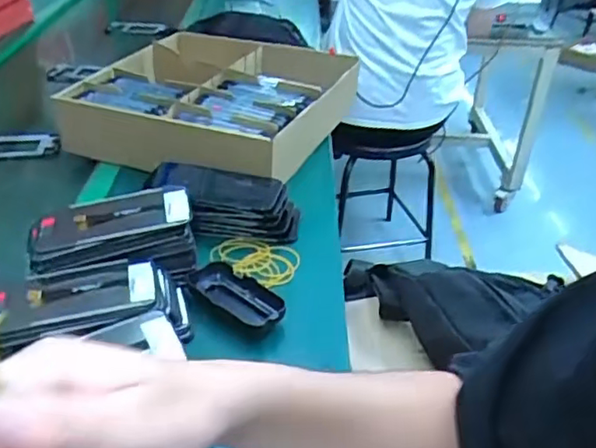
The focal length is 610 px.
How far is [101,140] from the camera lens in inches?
33.93

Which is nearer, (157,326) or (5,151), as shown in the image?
(157,326)

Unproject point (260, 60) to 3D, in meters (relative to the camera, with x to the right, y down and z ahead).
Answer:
(-0.068, -0.287, 1.083)

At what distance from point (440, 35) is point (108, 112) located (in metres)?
1.079

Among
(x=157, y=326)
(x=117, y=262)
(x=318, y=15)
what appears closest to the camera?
(x=157, y=326)

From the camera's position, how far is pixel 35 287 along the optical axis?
577mm

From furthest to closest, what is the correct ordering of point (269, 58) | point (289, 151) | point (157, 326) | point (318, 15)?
1. point (318, 15)
2. point (269, 58)
3. point (289, 151)
4. point (157, 326)

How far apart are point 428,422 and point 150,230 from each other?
1.151 ft

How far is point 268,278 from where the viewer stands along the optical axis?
26.63 inches

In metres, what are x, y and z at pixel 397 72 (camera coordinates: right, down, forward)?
(0.245, -0.373, 1.551)

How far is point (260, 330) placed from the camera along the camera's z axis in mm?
572

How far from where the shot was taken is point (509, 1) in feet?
6.408

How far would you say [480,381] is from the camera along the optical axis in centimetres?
38.3

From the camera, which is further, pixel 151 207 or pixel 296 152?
pixel 296 152

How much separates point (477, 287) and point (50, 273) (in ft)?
1.382

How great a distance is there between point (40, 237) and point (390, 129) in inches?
48.21

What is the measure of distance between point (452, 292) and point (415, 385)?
226 millimetres

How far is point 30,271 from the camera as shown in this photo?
0.581m

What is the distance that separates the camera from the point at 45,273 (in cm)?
57.6

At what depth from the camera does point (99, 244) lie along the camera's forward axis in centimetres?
59.6

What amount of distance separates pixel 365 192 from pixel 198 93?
4.494ft

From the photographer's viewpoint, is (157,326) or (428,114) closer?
(157,326)

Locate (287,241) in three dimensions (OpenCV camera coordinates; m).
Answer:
(-0.013, 0.021, 0.737)
